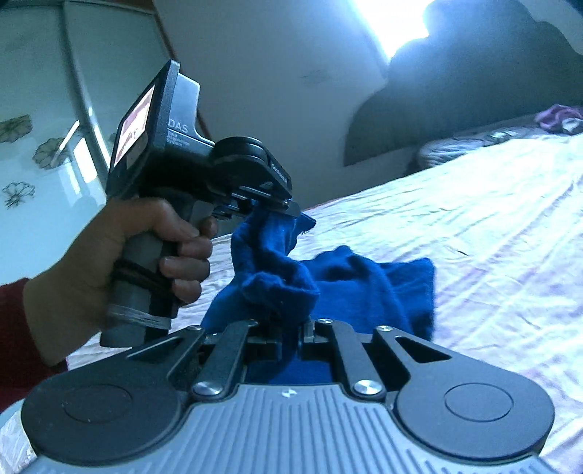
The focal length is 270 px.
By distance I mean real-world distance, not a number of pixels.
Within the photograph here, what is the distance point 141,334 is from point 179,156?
10.5 centimetres

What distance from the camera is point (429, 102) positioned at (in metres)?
1.121

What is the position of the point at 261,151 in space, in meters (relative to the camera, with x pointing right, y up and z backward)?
(-0.018, 0.058, -0.161)

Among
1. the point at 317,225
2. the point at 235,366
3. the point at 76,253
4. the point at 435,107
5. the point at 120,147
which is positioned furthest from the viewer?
the point at 435,107

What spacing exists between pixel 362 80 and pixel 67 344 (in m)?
1.523

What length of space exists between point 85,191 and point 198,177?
1022 millimetres

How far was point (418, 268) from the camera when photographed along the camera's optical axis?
250mm

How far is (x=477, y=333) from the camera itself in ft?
0.527

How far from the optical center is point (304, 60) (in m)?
1.250

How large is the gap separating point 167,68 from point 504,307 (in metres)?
0.299

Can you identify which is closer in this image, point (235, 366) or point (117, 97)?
point (235, 366)

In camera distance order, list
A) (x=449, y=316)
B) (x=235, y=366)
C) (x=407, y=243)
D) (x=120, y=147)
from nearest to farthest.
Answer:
1. (x=235, y=366)
2. (x=120, y=147)
3. (x=449, y=316)
4. (x=407, y=243)

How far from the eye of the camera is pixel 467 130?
1.085 m

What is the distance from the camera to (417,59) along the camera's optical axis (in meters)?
1.040

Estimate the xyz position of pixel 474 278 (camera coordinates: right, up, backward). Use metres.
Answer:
(0.175, -0.033, -0.213)

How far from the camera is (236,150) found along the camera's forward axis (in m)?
0.152

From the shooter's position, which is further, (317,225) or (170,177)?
(317,225)

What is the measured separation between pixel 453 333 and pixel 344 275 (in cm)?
14.7

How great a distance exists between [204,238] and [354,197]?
21.34 inches

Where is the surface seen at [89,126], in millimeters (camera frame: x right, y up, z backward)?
(-864, 508, -846)

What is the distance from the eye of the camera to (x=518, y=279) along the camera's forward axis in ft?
0.582

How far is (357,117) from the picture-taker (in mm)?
1291

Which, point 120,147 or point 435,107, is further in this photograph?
point 435,107
